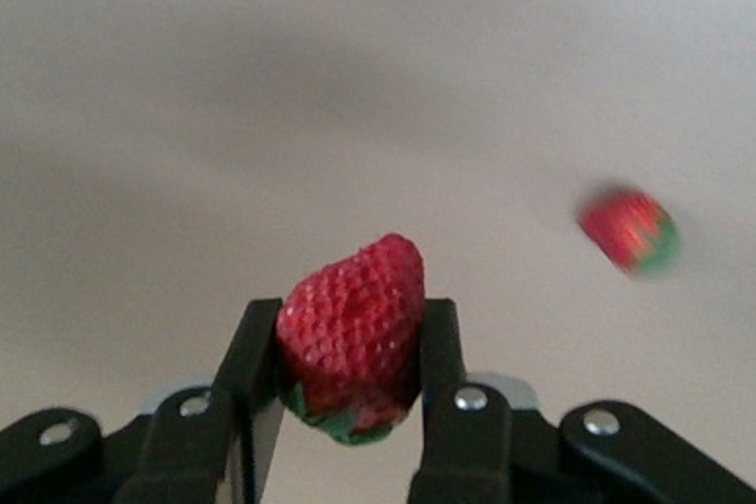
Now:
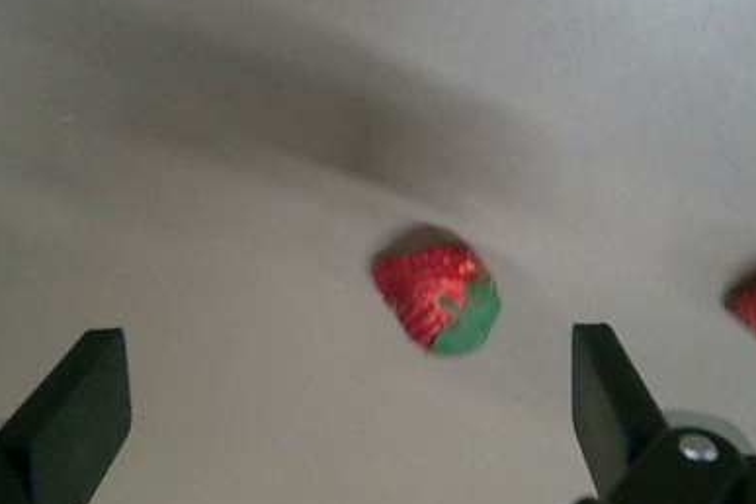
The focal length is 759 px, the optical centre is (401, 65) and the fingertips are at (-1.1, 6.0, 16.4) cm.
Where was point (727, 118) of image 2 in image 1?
out of view
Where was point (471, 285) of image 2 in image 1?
[655, 224]
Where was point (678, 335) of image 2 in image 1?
out of view
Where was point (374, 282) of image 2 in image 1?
[581, 228]
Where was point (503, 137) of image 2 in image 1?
[663, 113]
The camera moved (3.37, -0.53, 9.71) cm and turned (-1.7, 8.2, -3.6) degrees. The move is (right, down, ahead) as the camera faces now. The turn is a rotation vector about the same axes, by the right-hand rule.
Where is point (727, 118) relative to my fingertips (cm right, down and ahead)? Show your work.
Match in image 1: out of view, so can't triangulate
Depth ≈ 21.8 cm
Right of the camera = (x - centre x) · depth / focal length = (727 - 401) · 21.8 / 759 = 9.4 cm
Down from the camera = (y - centre y) · depth / focal length = (118 - 65) · 21.8 / 759 = 1.5 cm
Offset = (right, down, depth) - fingertips = (9.4, 1.5, 21.8) - (-1.1, 6.0, 16.4) = (10.5, -4.5, 5.4) cm
Between the fingers? no
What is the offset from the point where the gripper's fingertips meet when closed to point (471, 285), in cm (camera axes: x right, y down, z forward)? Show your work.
Match in image 1: (655, 224)
Lens distortion: small
Without the rotation = (655, 224) rotated by (1.7, -8.2, 3.6) degrees = (529, 207)
Parallax in y = 207 - 285 = -78 px
Pixels from centre = 207 - 65 = 142 px
Depth = (focal length · move down - pixels from centre · move ahead) / parallax = (759 · (-0.53) - 142 · 9.71) / (-78) = (-402.27 - 1378.82) / (-78) = -1781.09 / (-78) = 22.8 cm
Right of the camera = (x - centre x) · depth / focal length = (471 - 401) · 22.8 / 759 = 2.1 cm
Down from the camera = (y - centre y) · depth / focal length = (285 - 65) · 22.8 / 759 = 6.6 cm
Offset = (right, down, depth) - fingertips = (2.1, 6.6, 22.8) - (-1.1, 6.0, 16.4) = (3.2, 0.6, 6.4) cm
Between the fingers? no
